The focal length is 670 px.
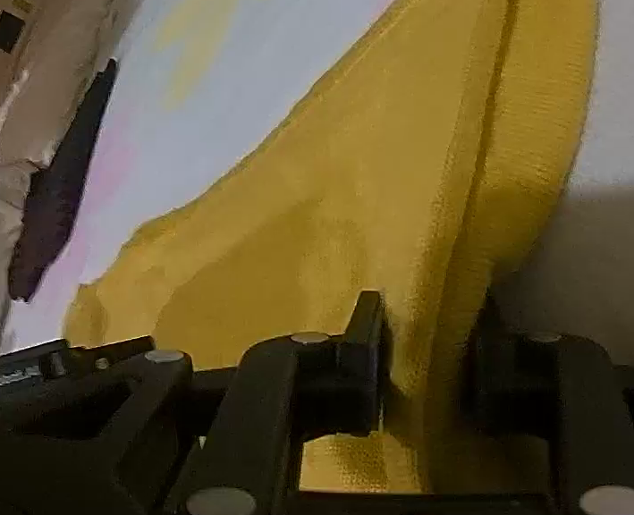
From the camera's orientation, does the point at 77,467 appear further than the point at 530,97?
No

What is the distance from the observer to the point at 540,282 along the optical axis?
0.143 m

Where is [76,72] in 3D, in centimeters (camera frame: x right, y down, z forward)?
(-35.5, -25.2, 89.8)

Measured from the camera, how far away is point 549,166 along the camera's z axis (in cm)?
14.3

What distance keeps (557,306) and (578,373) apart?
0.184ft

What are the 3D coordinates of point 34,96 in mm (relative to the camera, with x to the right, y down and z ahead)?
(-422, -220, 902)

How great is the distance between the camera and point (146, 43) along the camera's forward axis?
2.157ft

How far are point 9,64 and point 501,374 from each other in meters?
1.277

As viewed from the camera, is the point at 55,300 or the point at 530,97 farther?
the point at 55,300

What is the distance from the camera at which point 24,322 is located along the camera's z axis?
0.705 metres

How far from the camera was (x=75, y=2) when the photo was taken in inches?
36.84

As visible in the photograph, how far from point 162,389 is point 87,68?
3.025 feet

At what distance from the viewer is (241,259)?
9.54 inches

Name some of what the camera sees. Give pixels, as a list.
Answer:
- yellow garment (377, 142)

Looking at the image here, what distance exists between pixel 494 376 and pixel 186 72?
0.437 meters

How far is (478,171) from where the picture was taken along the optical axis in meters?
0.145

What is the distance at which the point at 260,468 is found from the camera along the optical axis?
2.68 inches

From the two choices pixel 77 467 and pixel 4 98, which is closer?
pixel 77 467
